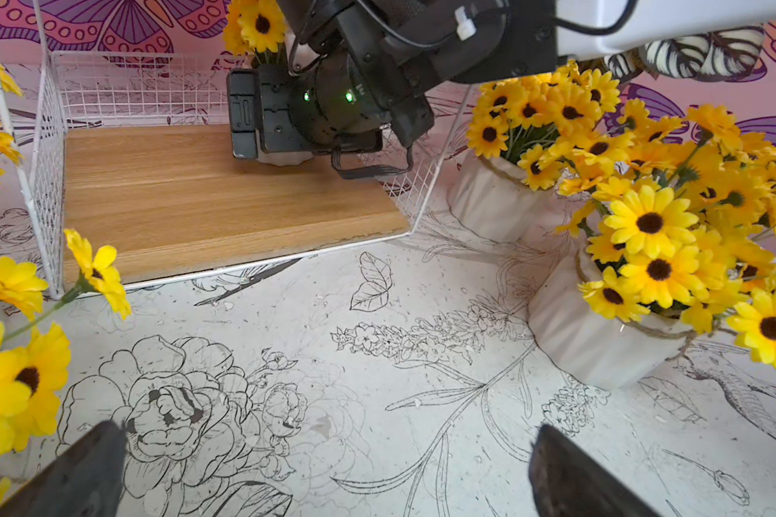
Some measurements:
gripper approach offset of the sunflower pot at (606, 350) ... 15.3 centimetres.
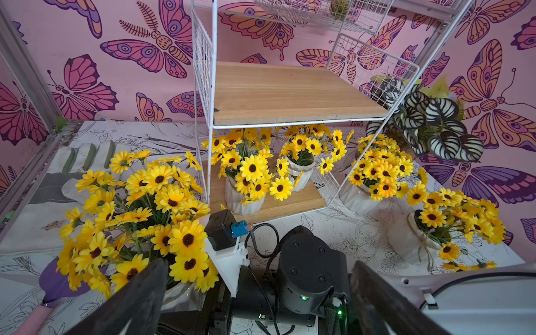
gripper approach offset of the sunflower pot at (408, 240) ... 22.3 centimetres.
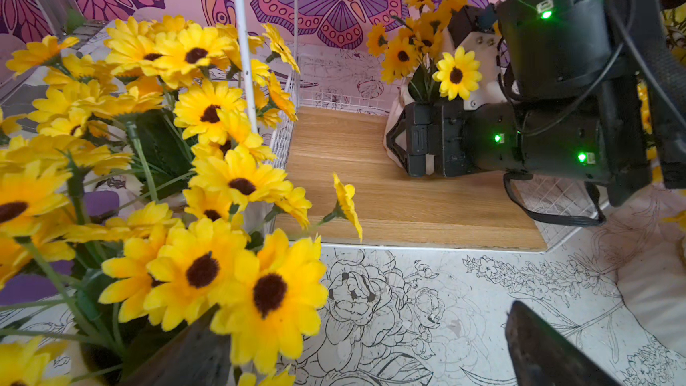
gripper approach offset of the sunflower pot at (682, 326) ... 8.7 centimetres.
